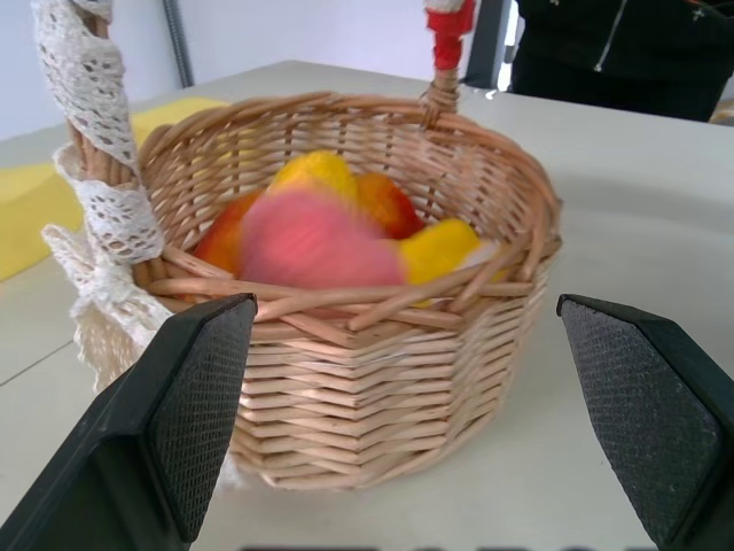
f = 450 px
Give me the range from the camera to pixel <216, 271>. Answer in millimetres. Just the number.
143
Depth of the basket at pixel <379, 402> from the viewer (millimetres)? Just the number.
157
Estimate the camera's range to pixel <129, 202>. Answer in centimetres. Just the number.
13.2
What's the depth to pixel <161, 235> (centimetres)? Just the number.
14.5
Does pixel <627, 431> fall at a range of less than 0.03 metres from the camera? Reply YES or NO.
NO.
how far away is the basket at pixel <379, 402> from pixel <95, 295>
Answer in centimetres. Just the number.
9.7
